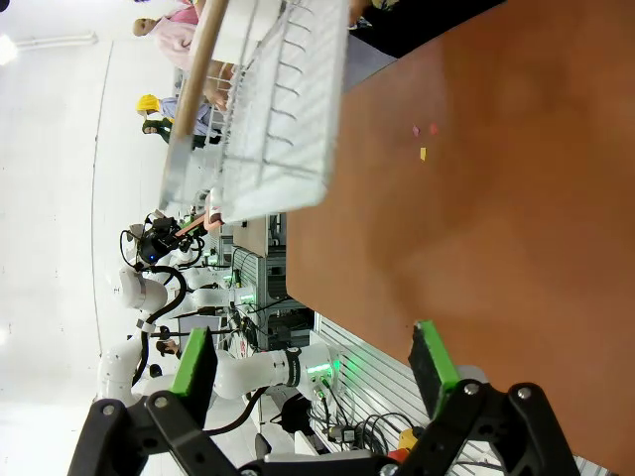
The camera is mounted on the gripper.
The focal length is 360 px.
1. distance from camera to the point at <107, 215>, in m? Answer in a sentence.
Seen from the camera, the point at <107, 215> lies at a depth of 3.262 meters.
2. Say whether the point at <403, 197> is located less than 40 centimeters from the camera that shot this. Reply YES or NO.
NO
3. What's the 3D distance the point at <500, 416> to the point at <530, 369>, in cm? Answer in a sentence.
The segment joining the point at <500, 416> and the point at <530, 369> has a length of 39.8 centimeters.
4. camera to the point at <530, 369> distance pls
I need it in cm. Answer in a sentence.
From where the picture was taken, the point at <530, 369> is about 39.5 centimeters away.
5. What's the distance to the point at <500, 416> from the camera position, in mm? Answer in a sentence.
The z-distance from the camera to the point at <500, 416> is 87 millimeters.
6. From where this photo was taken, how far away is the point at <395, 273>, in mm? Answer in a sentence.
The point at <395, 273> sits 697 millimeters from the camera.
